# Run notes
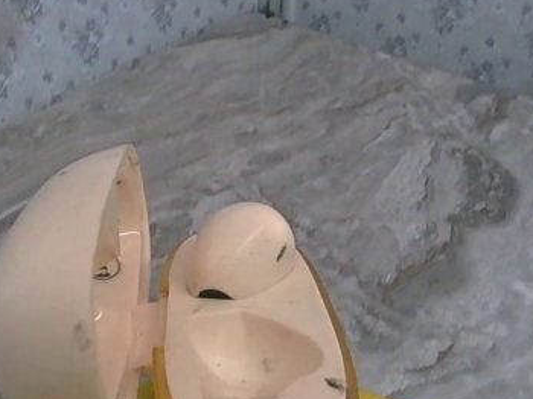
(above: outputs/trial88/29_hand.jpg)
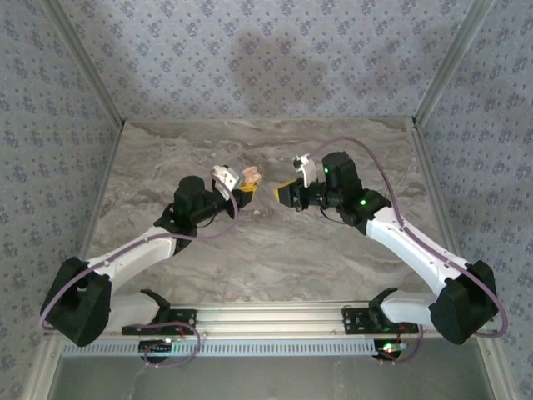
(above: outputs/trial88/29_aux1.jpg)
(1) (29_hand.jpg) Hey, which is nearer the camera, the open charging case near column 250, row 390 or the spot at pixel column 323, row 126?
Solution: The open charging case near column 250, row 390 sits closer.
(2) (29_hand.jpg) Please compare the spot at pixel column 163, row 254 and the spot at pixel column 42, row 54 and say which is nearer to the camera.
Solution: The nearer one is the spot at pixel column 163, row 254.
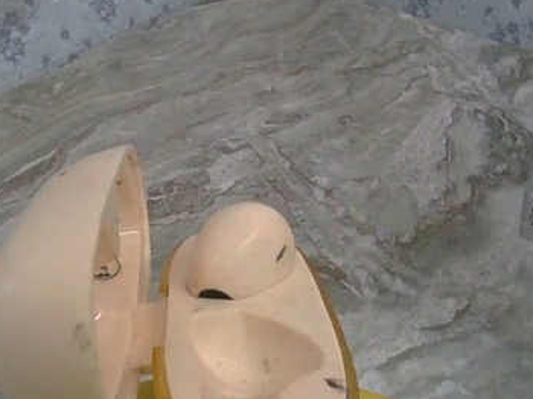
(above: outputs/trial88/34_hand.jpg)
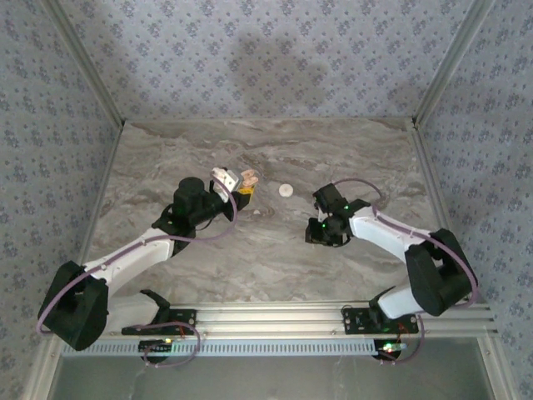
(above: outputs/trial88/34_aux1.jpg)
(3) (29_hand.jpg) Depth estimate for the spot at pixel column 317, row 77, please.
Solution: That's 65.3 cm.
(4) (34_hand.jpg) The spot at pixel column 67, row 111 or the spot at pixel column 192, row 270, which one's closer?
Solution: Looks like the spot at pixel column 192, row 270.
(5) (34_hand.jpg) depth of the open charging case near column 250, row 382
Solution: 6.6 cm or so.
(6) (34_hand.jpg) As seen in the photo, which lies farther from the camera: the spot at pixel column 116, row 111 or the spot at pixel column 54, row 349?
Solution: My answer is the spot at pixel column 116, row 111.
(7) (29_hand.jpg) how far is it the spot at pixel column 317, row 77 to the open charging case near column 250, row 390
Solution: 61.0 cm or so.
